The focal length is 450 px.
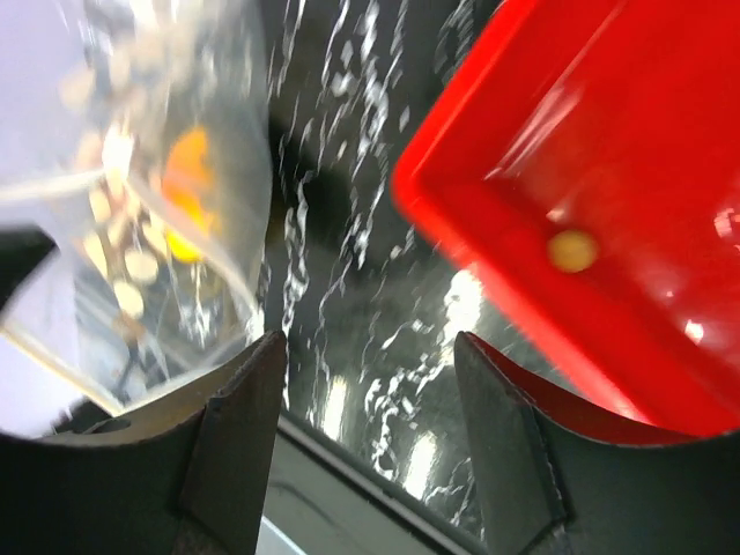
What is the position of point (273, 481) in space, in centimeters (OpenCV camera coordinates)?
(-11.1, 21.7, 49.2)

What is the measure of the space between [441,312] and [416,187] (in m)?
0.12

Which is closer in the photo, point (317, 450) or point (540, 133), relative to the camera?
point (540, 133)

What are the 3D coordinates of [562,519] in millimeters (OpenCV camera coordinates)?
(28, 35, 66)

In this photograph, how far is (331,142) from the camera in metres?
0.36

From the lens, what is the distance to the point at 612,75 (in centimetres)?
23.8

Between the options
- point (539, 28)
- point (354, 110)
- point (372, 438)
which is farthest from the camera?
point (372, 438)

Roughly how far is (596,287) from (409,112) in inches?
6.58

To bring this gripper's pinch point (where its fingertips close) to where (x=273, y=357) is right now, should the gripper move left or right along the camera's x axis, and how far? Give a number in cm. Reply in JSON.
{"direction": "left", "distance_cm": 2.7}

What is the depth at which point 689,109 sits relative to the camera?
223mm

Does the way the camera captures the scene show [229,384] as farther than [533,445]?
Yes

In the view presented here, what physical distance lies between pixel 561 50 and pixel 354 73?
0.504ft

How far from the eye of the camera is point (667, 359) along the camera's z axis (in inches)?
9.81

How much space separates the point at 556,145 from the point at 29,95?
612 mm

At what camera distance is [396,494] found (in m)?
0.40

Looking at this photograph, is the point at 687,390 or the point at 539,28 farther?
the point at 687,390

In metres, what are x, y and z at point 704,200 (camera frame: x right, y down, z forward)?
(0.167, -0.042, 0.227)

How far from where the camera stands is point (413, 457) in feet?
1.23

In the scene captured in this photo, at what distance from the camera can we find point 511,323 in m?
0.30

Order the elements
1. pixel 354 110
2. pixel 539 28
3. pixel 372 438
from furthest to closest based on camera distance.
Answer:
pixel 372 438
pixel 354 110
pixel 539 28

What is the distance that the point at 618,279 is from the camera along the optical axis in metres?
0.26

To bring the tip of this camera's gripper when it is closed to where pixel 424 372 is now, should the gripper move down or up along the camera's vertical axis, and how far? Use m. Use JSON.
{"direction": "down", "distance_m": 0.051}

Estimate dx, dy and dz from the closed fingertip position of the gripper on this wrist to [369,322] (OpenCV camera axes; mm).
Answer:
(-3, 13, 223)

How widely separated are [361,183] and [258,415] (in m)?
0.26

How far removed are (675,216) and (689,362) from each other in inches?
3.15

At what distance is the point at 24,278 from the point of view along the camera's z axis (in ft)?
0.74

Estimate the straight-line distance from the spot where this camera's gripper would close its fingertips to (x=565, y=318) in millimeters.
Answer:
119
